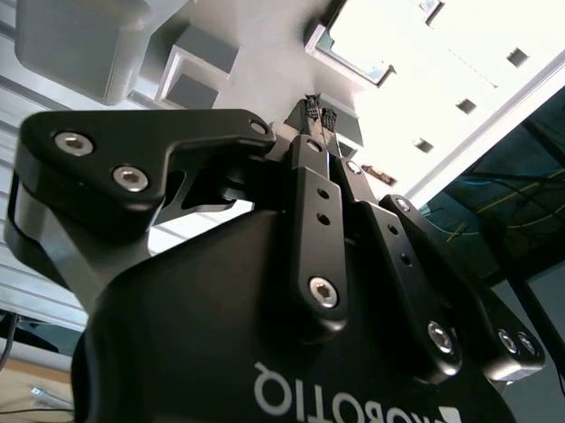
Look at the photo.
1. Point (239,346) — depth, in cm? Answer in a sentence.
From the lens, point (239,346) is about 6.3 cm away.
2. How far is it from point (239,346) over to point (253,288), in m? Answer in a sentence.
Measured point to point, point (239,346) and point (253,288) are 0.014 m apart.
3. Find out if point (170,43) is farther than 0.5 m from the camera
No
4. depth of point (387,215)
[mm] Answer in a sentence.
Point (387,215) lies at roughly 112 mm from the camera.
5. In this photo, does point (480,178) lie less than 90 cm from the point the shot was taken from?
No
